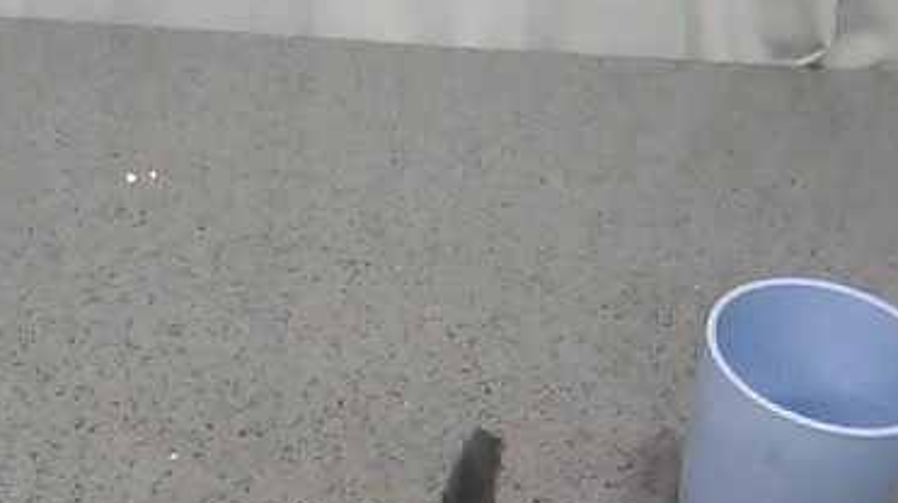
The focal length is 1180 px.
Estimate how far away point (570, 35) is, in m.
0.77
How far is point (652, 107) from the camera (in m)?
0.73
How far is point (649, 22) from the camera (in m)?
0.77
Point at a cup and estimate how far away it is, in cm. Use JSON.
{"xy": [821, 388], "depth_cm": 43.8}
